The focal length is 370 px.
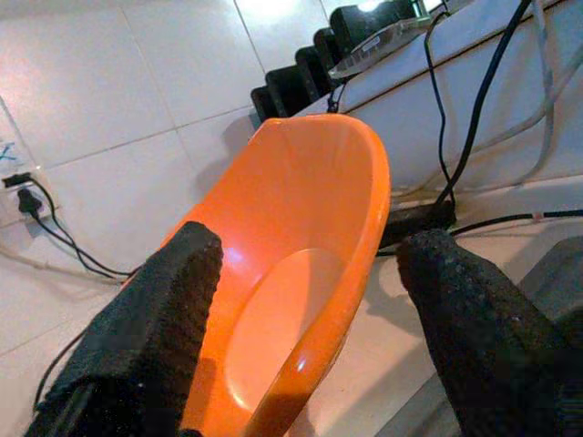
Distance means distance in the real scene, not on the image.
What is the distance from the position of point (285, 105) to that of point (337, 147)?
625mm

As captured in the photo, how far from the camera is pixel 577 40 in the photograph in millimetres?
311

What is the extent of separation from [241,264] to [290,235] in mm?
42

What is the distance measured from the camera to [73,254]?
70.0 cm

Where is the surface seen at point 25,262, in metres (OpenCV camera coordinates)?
(-0.483, 0.085, 0.660)

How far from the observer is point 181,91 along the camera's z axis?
837 millimetres

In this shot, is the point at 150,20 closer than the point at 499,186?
No

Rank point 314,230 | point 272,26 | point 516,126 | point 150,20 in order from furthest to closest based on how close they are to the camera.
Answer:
point 272,26 → point 150,20 → point 516,126 → point 314,230

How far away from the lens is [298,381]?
84 mm

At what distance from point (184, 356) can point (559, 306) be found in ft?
0.95

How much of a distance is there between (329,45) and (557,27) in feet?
1.23

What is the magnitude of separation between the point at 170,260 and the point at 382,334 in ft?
0.93

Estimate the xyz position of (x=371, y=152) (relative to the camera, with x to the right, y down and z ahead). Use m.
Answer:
(0.027, -0.021, 0.122)

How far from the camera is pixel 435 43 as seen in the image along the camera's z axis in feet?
1.32

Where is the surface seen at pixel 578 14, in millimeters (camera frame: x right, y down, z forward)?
(240, -168, 303)

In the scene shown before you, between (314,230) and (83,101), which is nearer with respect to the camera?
(314,230)

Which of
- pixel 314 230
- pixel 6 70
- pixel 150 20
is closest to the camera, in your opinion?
pixel 314 230

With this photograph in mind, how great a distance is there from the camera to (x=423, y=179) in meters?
0.50

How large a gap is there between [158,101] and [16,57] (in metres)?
0.26

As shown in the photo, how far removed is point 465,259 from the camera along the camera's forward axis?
79 mm

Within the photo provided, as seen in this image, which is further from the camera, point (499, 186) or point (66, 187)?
point (66, 187)

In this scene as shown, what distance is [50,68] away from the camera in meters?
0.71

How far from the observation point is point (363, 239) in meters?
0.09
